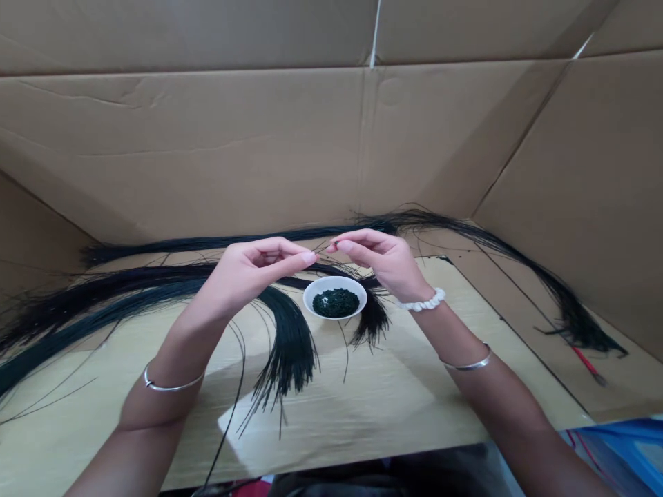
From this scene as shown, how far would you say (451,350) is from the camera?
24.6 cm

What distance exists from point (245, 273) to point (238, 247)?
3.5cm

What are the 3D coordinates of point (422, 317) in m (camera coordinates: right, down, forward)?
(0.108, 0.109, 0.255)

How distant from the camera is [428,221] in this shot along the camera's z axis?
655 millimetres

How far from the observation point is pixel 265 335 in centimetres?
38.5

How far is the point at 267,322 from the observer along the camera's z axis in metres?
0.405

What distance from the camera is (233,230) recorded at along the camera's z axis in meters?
0.619

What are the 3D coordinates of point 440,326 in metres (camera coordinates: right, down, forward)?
(0.123, 0.117, 0.244)

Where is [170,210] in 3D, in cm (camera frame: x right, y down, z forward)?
(-40.6, -12.6, 54.6)

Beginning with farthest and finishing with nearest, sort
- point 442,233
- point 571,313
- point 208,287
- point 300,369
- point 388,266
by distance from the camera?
point 442,233 > point 571,313 > point 300,369 > point 388,266 > point 208,287

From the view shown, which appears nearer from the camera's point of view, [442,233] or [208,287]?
[208,287]

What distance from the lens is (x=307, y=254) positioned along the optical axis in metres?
0.207

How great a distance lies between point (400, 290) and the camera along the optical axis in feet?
0.782

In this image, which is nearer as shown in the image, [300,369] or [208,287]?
[208,287]

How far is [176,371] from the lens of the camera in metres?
0.211

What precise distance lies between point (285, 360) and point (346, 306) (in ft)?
0.505

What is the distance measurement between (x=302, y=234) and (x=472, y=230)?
49.8 cm

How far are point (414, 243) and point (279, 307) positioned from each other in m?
0.406

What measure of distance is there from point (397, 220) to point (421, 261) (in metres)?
0.170

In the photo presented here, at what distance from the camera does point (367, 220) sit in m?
0.631

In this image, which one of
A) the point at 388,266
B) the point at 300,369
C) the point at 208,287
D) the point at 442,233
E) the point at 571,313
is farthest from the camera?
the point at 442,233

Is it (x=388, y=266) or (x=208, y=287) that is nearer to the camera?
(x=208, y=287)

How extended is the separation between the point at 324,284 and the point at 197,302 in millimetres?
286
